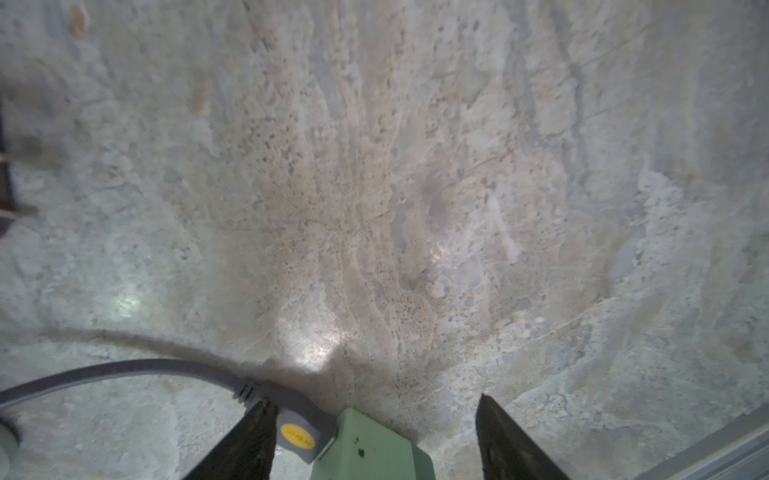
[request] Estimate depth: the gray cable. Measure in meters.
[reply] The gray cable sits 0.103 m from the camera.
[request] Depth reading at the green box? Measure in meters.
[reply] The green box has a depth from the camera of 0.102 m.
